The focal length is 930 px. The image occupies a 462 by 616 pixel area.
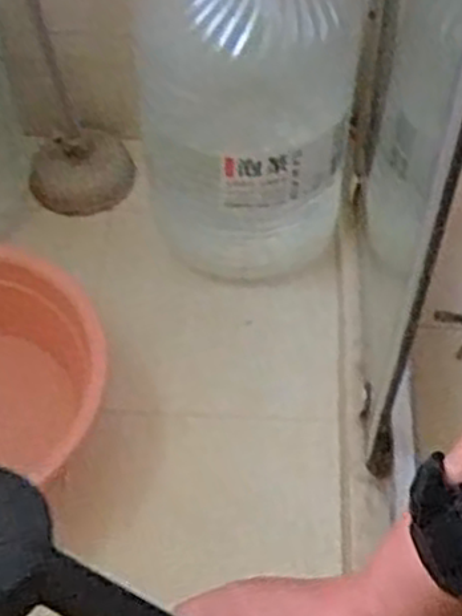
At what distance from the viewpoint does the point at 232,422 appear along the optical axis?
106.7 cm

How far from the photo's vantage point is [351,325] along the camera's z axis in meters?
1.064

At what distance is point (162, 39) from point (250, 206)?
20.2cm

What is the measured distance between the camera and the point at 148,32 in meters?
0.971

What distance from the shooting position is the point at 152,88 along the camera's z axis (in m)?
0.990

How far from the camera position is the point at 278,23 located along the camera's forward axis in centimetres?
93.4

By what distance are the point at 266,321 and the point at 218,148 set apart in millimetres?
224

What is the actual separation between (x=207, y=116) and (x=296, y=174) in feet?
0.393

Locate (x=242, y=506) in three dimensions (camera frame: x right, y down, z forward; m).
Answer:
(0.012, 0.212, 1.009)

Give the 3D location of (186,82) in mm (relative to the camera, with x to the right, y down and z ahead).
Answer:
(-48, -244, 1003)

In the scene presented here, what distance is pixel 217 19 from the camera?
2.993ft

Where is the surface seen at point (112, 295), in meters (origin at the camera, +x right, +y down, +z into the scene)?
(-0.145, -0.016, 1.145)

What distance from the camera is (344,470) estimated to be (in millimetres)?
999

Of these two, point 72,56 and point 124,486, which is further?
point 72,56

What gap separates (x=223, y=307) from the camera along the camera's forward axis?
1.157m

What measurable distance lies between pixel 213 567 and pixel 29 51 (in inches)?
25.50

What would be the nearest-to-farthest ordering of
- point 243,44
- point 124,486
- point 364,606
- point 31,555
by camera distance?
point 364,606 → point 31,555 → point 243,44 → point 124,486

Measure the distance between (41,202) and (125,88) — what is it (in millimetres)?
199

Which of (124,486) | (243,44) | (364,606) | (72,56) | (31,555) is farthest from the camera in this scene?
(72,56)

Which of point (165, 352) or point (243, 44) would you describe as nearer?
point (243, 44)

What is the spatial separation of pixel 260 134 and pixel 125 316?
0.270 m

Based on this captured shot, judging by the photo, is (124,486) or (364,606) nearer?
(364,606)

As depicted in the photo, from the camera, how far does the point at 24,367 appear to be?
1.070 meters
